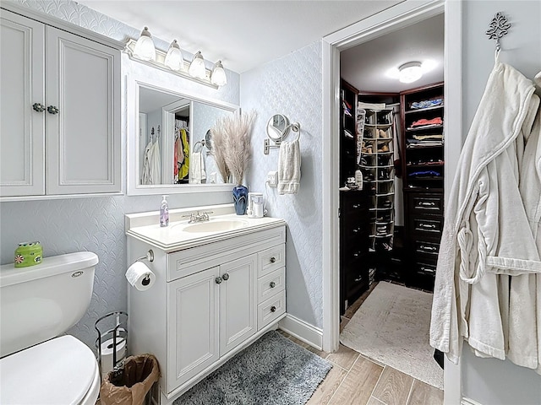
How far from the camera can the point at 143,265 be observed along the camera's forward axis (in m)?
1.35

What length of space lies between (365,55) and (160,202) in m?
2.09

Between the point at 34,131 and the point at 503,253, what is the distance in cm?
209

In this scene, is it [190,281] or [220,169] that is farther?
[220,169]

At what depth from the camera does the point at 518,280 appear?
110 centimetres

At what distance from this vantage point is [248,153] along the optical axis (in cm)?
226

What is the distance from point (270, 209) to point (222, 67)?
1.20 meters

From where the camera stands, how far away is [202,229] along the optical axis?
1925 mm

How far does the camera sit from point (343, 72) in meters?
2.60

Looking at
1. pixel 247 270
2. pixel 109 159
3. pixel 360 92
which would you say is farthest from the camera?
pixel 360 92

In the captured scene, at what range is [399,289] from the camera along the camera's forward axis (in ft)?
9.34

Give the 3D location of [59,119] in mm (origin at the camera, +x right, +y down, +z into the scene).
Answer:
(-992, -392, 1221)

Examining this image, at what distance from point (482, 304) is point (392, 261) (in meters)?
2.17

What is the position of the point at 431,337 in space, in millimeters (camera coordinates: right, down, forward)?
(773, 647, 1245)

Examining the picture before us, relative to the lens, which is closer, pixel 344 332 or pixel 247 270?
pixel 247 270

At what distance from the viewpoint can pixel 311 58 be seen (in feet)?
6.17

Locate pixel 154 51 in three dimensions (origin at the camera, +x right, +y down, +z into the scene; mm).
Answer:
(-736, -956, 1644)

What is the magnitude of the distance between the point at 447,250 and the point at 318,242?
834 mm

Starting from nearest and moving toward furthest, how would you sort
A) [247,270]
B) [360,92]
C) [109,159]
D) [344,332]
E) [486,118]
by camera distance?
[486,118]
[109,159]
[247,270]
[344,332]
[360,92]

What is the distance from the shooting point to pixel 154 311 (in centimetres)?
141

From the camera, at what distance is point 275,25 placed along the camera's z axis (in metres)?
1.66

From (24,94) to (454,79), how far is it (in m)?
1.99

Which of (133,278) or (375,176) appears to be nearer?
(133,278)
